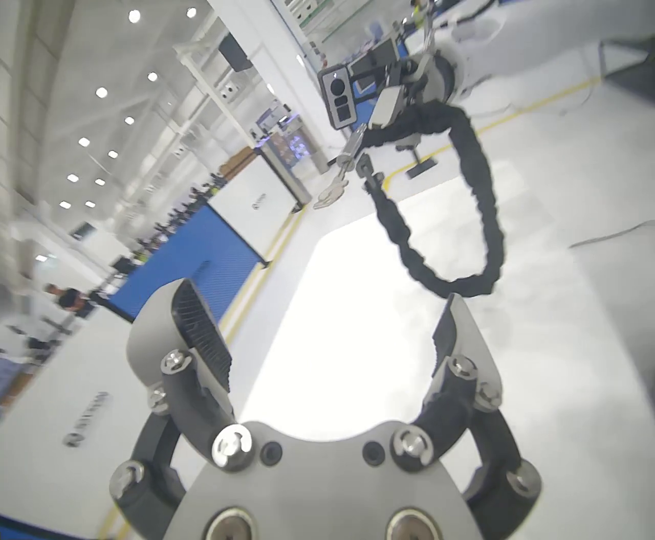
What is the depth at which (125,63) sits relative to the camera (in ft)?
12.360

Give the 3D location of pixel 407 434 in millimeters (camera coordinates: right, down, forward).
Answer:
(20, 38, 59)

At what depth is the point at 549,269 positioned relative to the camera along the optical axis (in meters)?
0.336

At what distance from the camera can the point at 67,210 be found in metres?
4.475

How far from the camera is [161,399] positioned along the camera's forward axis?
73 mm

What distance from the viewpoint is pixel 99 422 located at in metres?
1.720

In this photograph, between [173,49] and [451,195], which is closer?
[451,195]

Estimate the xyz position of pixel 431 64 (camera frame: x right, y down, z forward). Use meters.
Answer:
(0.112, -0.225, 0.240)

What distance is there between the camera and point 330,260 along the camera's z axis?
72.9cm

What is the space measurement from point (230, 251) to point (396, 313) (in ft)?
9.483

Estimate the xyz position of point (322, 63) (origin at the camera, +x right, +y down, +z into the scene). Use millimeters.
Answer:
(-20, -3520, 3782)

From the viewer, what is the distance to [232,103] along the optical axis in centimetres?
464.7

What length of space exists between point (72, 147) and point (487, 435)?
22.113ft

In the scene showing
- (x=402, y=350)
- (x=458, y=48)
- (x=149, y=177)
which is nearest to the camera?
(x=458, y=48)

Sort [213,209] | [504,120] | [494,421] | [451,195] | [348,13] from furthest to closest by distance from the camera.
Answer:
[348,13]
[213,209]
[504,120]
[451,195]
[494,421]

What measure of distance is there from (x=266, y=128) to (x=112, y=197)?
12.138 ft

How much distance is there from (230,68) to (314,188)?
2.821m

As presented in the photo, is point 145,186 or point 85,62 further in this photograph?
point 145,186

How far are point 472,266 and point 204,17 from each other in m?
5.858

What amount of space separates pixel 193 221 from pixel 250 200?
90.1 cm

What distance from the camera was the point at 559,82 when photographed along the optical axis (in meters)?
1.922

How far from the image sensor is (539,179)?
1.449 metres

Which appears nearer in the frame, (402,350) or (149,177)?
(402,350)
